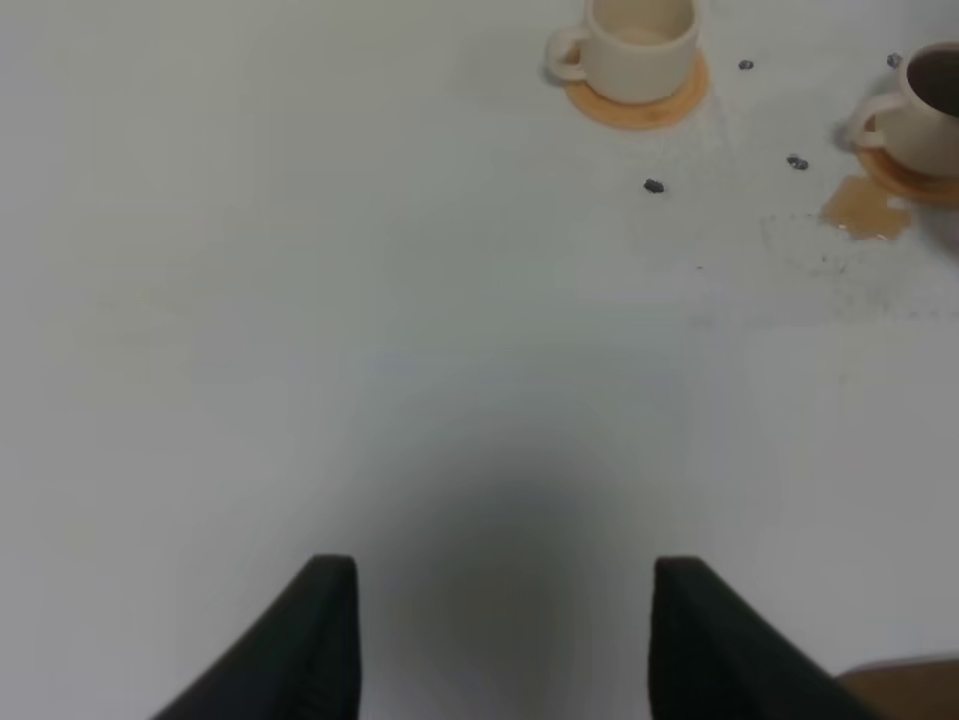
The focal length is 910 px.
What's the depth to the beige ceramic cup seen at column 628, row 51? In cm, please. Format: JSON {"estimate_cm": 42.9}
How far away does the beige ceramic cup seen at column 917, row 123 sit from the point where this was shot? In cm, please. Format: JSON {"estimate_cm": 41.0}
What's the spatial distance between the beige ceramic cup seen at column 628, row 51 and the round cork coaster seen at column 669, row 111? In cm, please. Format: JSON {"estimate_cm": 4.3}
